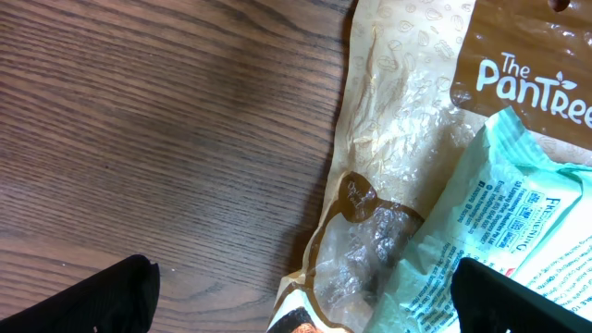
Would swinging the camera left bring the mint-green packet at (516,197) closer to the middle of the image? no
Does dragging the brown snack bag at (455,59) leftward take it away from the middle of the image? no
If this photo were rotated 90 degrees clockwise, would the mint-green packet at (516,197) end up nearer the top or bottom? bottom
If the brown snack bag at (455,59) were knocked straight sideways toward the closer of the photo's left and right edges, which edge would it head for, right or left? right
